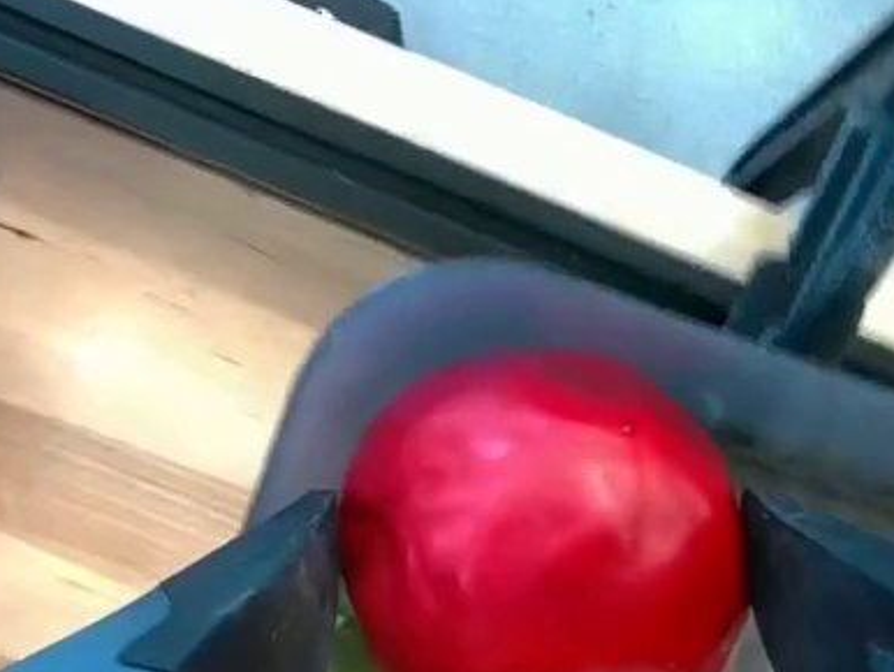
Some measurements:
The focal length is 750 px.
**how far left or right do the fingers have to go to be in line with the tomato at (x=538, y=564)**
0.4 cm left.

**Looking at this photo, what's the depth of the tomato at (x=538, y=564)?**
9.2 cm.

